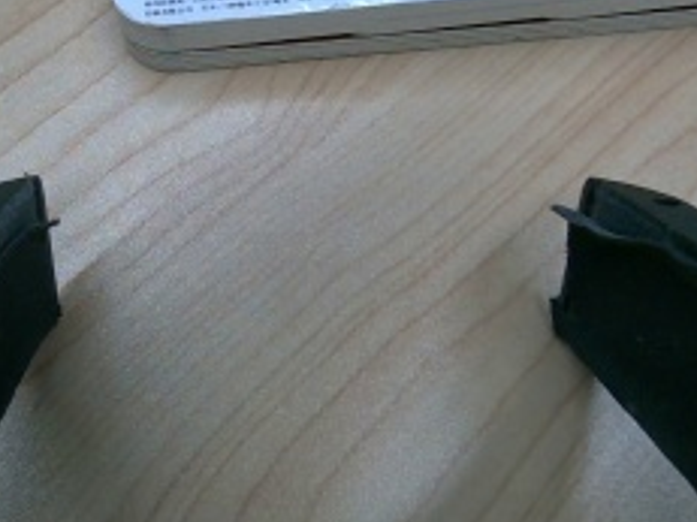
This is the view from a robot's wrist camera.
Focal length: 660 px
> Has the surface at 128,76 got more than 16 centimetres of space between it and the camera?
no
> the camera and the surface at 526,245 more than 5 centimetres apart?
yes
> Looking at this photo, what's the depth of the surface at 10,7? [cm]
roughly 11.7 centimetres
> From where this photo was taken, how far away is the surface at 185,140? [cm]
roughly 11.1 centimetres
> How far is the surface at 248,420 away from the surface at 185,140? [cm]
roughly 4.9 centimetres
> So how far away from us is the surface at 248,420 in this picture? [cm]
roughly 9.4 centimetres
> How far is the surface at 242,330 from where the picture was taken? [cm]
roughly 9.9 centimetres
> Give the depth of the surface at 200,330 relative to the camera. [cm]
roughly 9.8 centimetres
